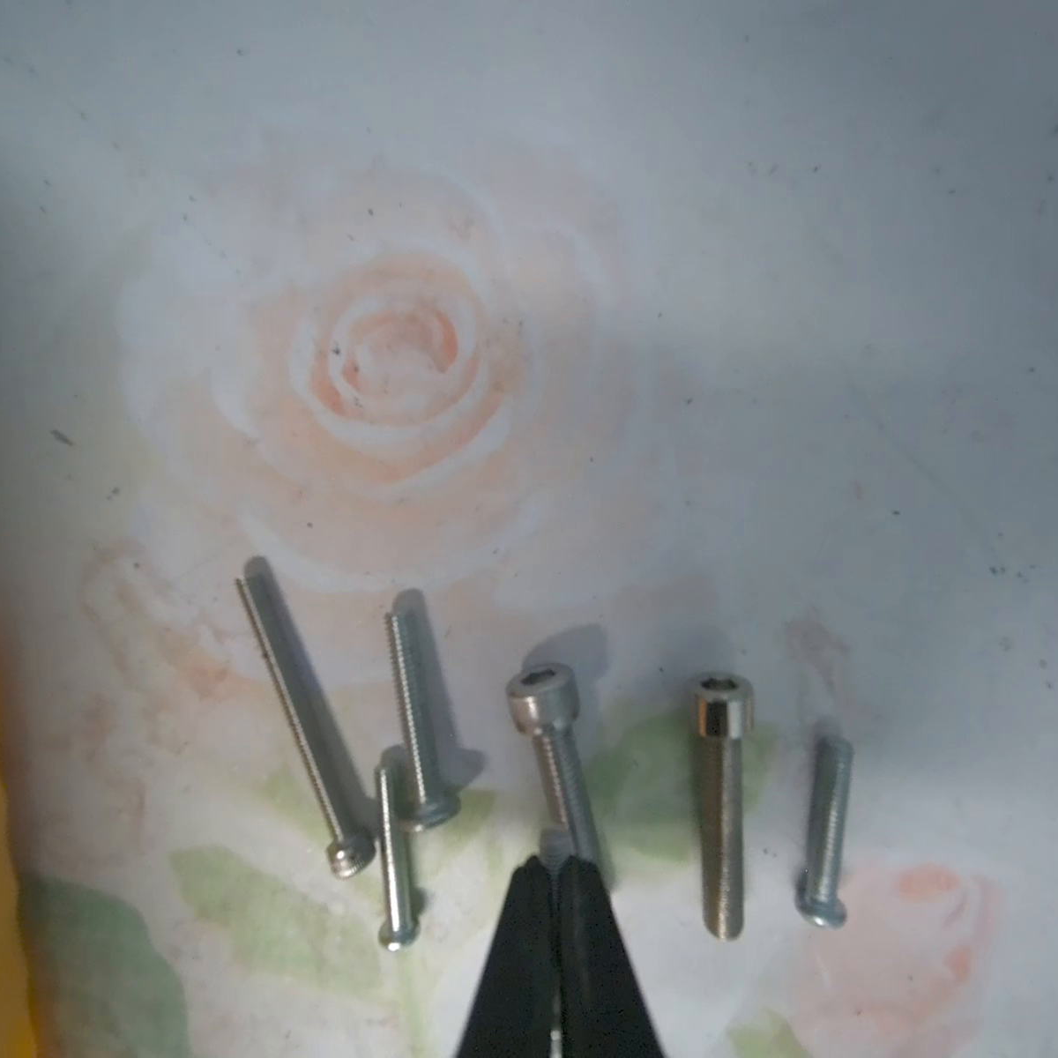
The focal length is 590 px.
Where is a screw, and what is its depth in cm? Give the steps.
Position in the image: (723, 699)
Edge pixels: (722, 673), (722, 939)
Span in pixels = 939 - 673 = 266 px
Real span ~ 5.2 cm
Depth = focal length * real span / span in pixels = 590 * 5.2 / 266 = 11.5 cm
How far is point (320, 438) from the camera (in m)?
0.11
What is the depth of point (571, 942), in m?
0.07
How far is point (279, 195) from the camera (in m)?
0.11
